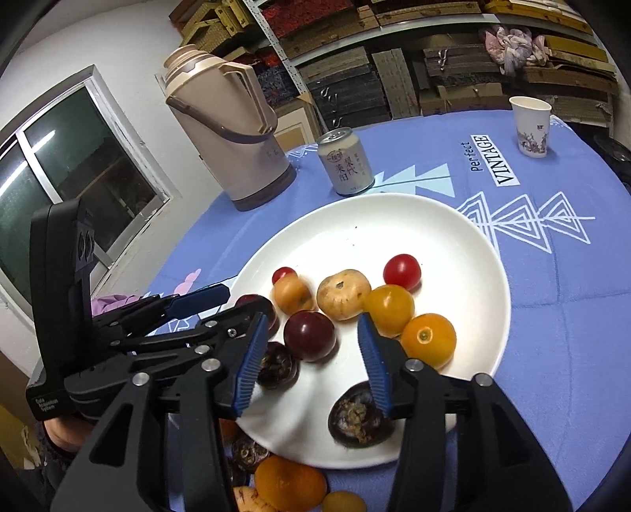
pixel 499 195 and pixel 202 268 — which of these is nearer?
pixel 499 195

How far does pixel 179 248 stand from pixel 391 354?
548 millimetres

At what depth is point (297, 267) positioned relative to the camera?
272 mm

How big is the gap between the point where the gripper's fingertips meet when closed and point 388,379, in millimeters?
62

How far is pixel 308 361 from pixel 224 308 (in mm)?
112

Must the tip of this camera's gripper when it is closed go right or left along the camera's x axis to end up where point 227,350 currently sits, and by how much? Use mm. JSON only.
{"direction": "left", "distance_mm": 35}

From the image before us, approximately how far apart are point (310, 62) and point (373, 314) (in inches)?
54.61

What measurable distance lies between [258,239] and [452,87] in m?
1.195

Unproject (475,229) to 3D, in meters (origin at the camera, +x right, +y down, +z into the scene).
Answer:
(0.133, -0.024, 0.164)

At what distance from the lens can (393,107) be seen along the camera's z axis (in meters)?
1.059

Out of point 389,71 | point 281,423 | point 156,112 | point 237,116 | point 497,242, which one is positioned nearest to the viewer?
point 281,423

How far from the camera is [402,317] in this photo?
0.151 m

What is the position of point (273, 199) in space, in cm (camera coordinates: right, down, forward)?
(-7.3, -11.6, 45.8)

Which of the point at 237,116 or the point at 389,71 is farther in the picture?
the point at 389,71

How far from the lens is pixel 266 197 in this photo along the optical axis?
46.7 centimetres

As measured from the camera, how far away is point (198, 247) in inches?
18.38

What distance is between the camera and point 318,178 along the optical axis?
43.4 centimetres

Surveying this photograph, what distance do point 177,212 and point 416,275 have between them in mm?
1446

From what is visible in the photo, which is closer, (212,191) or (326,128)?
(326,128)

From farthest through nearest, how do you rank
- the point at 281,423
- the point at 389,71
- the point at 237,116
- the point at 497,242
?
1. the point at 389,71
2. the point at 237,116
3. the point at 497,242
4. the point at 281,423

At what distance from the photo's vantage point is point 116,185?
1.045 meters

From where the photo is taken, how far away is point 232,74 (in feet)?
1.086

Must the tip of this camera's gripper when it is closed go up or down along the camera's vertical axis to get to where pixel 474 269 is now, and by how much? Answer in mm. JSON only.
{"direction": "up", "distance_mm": 29}

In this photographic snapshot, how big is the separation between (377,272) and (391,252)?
2.7cm

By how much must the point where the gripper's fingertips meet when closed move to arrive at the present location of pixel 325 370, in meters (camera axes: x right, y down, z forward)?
(0.010, 0.051, 0.048)

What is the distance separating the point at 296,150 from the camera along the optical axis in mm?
598

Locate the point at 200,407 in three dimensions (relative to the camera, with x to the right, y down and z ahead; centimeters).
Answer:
(-3.2, 4.3, 5.5)
